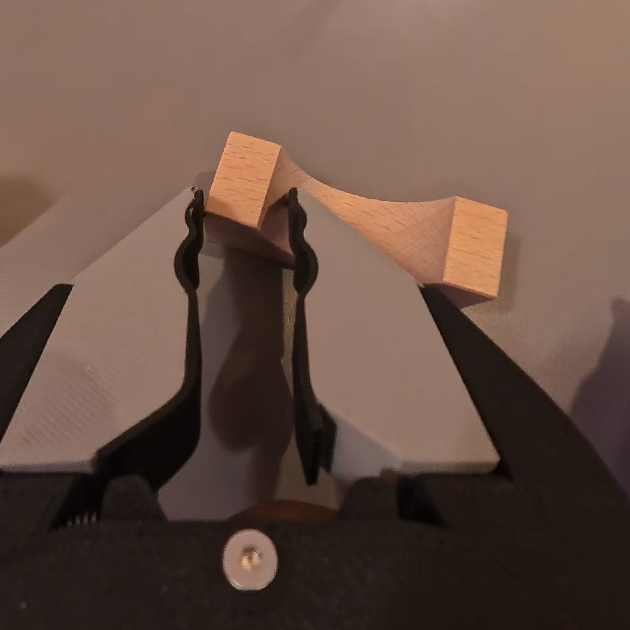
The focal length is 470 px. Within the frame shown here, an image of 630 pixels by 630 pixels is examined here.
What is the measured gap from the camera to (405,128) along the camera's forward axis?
0.604 ft

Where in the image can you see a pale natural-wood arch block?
[354, 211]

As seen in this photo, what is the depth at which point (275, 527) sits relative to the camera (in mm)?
57

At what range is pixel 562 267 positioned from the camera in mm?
189

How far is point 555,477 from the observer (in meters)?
0.071

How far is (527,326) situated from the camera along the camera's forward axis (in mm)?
182

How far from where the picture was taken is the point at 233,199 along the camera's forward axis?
134mm

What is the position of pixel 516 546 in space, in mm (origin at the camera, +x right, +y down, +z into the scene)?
(22, 26, 64)

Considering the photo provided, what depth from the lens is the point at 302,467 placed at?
15.8cm

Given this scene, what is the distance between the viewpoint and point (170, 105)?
16.5 cm
